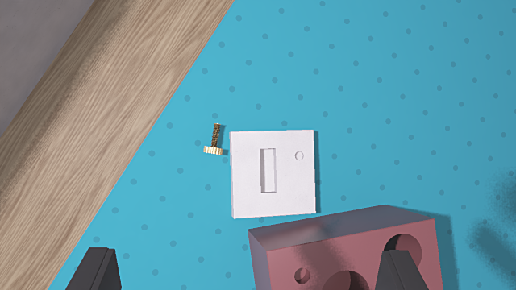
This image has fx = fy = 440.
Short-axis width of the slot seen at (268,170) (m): 0.013 m
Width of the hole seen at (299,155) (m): 0.007 m
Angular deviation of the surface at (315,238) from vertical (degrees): 1 degree
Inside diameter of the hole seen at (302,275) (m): 0.010 m
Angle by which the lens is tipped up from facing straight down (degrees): 11 degrees
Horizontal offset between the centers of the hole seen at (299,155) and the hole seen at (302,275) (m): 0.077 m
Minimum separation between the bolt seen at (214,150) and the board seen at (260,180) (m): 0.006 m
